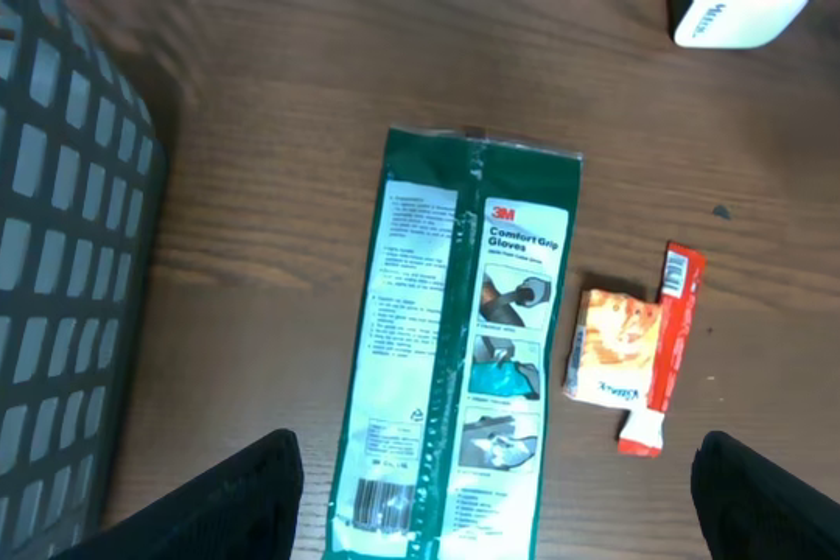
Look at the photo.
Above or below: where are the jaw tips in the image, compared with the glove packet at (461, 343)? below
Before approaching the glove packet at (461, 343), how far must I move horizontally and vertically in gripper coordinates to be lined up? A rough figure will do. left by 0.02m, down by 0.11m
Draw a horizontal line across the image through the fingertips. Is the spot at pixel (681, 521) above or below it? below
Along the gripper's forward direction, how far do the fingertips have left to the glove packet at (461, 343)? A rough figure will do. 0.21m
